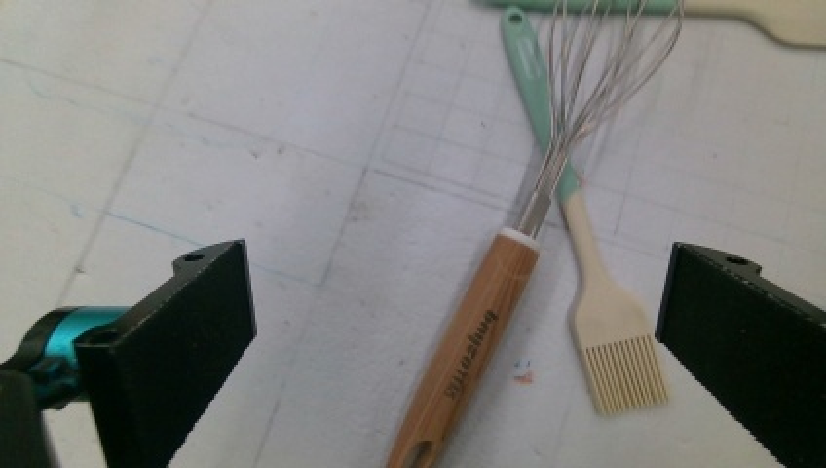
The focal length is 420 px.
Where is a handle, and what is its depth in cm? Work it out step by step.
Position in the image: (472, 336)
Edge pixels: (441, 343), (485, 365)
Span in the image = sqrt((485 - 441)**2 + (365 - 343)**2) = 49 px
Actual span ~ 2.0 cm
Distance = focal length * actual span / span in the image = 420 * 2.0 / 49 = 17.1 cm
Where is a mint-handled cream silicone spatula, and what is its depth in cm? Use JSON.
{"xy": [789, 20], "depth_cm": 21.3}
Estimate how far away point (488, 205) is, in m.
0.207
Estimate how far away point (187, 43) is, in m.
0.242
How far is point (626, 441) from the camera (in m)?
0.180
